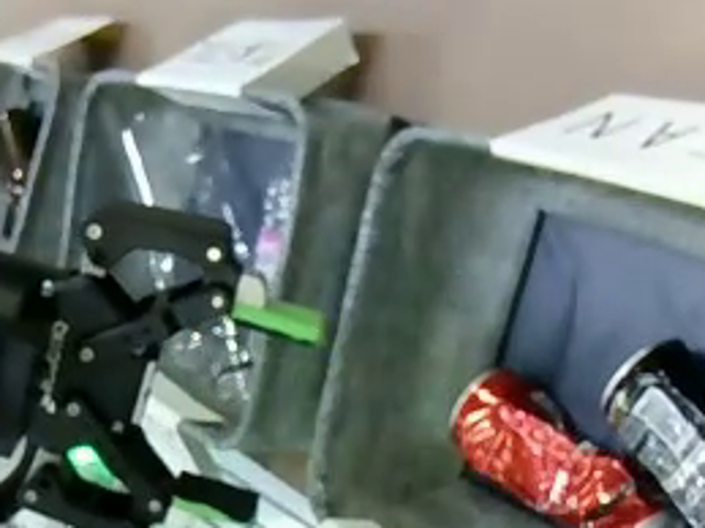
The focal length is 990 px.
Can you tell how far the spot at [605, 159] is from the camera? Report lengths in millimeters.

425 mm.

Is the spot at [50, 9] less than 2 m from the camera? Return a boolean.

True

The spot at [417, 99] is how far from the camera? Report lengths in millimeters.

646 mm.

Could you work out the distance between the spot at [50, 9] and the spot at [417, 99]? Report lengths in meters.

0.609 m.

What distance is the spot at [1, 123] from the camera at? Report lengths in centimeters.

99.3 cm.

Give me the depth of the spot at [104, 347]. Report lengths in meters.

0.375 m.

